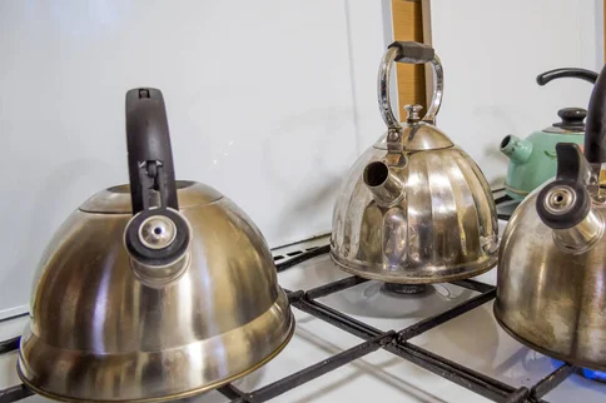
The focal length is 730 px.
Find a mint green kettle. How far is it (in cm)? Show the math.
Pixel: (546, 140)
Opposite edges: (506, 193), (596, 73)
Apparent size = sqrt((596 - 506)^2 + (193 - 73)^2) = 150 px
Actual size: about 19.9 cm
Depth = focal length * actual size / apparent size = 730 * 19.9 / 150 = 96.8 cm
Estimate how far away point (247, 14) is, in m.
0.819
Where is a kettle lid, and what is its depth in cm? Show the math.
Pixel: (125, 203)
Opposite edges: (79, 207), (219, 193)
Apparent size = sqrt((219 - 79)^2 + (207 - 193)^2) = 141 px
Actual size: about 11.0 cm
Depth = focal length * actual size / apparent size = 730 * 11.0 / 141 = 57.0 cm
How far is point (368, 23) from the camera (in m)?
0.932
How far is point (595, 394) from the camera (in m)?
0.591
